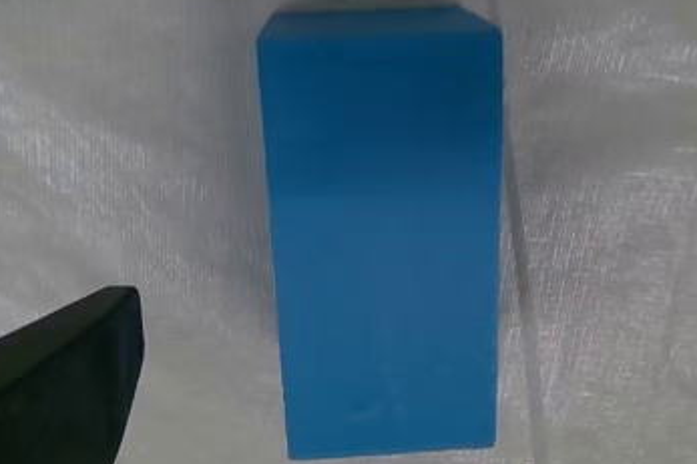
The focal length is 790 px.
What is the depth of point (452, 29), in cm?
13.0
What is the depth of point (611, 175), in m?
0.175
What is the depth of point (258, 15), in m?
0.160
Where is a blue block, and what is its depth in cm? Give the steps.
Location: (380, 99)
Opposite edges: (271, 237), (498, 228)
Apparent size = sqrt((498 - 271)^2 + (237 - 228)^2) = 227 px
True size ≈ 3.9 cm
Distance from the camera = focal length * true size / apparent size = 790 * 3.9 / 227 = 13.6 cm
